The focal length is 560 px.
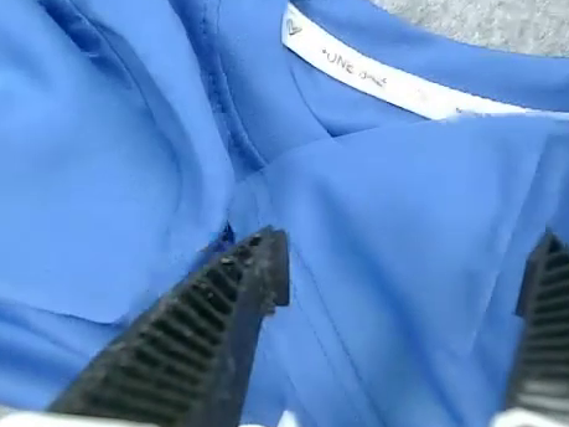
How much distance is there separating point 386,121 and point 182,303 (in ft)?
0.314

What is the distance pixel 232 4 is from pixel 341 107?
0.044 metres

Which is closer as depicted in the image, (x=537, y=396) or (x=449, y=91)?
(x=537, y=396)

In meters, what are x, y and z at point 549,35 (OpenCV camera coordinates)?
(0.085, -0.057, 0.175)

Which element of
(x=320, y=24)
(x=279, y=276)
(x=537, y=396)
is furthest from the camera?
(x=320, y=24)

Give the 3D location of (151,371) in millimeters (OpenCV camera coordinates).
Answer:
(-21, 25, 92)

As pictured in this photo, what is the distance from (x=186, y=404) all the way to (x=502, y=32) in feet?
0.485

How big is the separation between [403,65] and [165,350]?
0.381 ft

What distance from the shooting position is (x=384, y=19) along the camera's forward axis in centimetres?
16.8

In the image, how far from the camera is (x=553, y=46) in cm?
17.7

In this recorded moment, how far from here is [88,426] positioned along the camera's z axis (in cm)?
7.9

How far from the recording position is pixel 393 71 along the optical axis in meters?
0.170

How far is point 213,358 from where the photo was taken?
0.096 metres

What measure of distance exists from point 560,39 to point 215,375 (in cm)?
15.3

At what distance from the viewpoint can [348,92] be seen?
0.170m

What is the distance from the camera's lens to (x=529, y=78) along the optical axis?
0.173m

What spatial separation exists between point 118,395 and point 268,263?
0.149 feet

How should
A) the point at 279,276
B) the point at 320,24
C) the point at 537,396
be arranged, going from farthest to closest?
the point at 320,24 → the point at 279,276 → the point at 537,396

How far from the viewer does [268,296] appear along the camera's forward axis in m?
0.127

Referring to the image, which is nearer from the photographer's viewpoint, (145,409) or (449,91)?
(145,409)

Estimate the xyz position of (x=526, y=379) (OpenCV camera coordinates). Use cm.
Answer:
(3.7, 2.5, 8.7)

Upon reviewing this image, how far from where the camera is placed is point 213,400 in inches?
3.68
